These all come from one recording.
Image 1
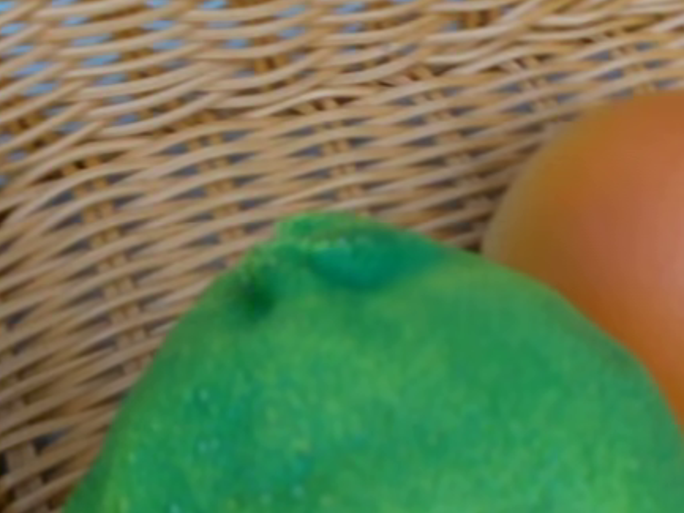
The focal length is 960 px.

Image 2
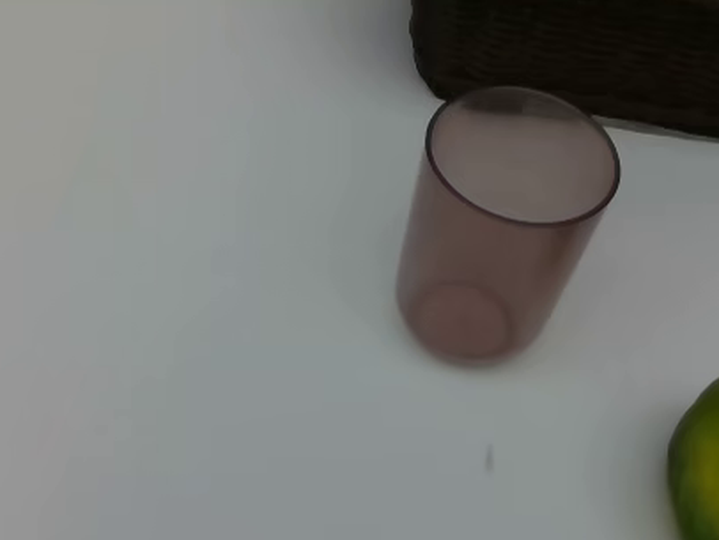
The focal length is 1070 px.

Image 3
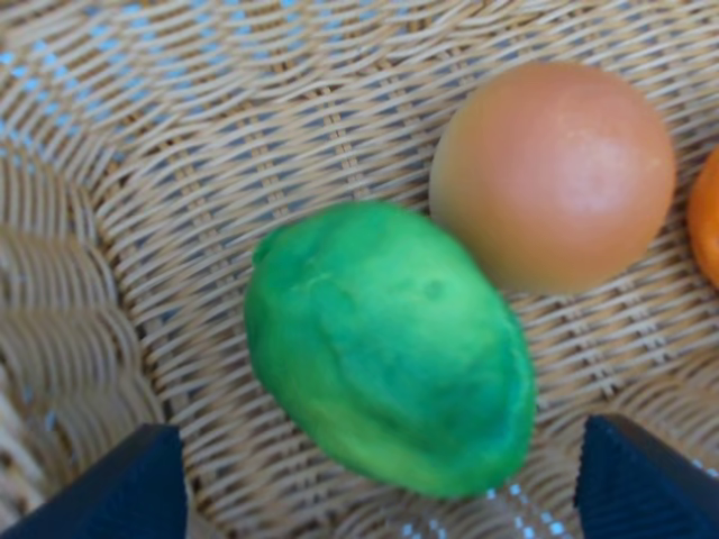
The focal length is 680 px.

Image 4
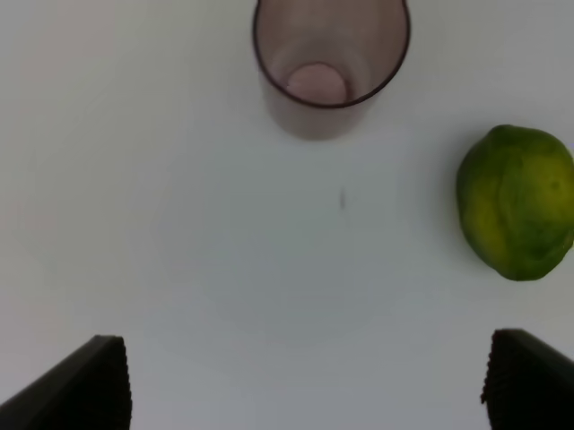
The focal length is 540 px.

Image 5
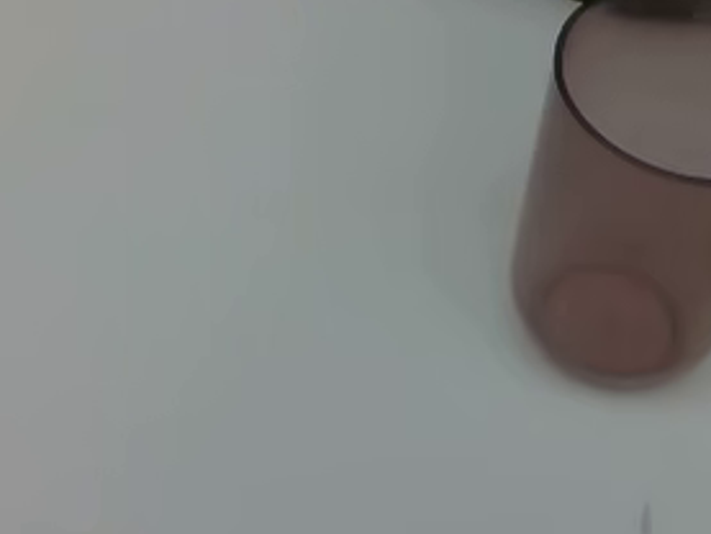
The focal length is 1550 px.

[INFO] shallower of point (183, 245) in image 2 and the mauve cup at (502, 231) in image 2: the mauve cup at (502, 231) in image 2
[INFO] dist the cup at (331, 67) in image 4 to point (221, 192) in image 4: 103 millimeters
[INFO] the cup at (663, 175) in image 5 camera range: 350 millimeters
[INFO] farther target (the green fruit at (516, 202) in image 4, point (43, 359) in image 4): point (43, 359) in image 4
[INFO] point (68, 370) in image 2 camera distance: 410 millimeters
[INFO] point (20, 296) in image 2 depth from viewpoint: 429 millimeters
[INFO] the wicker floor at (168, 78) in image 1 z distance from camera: 190 millimeters
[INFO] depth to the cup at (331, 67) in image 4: 336 millimeters
